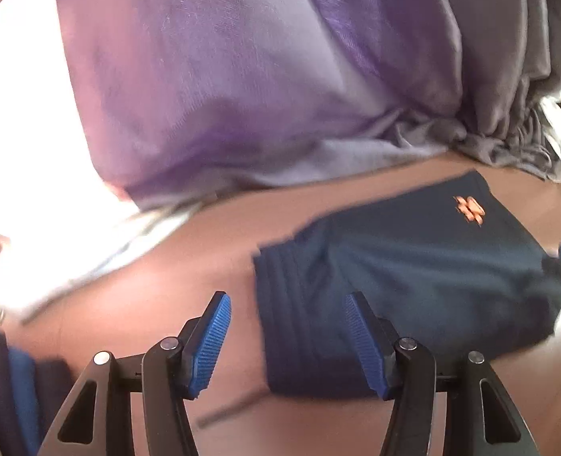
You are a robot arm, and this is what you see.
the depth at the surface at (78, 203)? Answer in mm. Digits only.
231
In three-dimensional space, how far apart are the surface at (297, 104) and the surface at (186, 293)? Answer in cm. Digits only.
21.2
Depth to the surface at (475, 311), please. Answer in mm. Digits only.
147
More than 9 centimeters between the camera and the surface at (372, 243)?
Yes.
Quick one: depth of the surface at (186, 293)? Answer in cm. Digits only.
21.2
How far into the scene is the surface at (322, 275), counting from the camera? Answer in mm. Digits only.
177
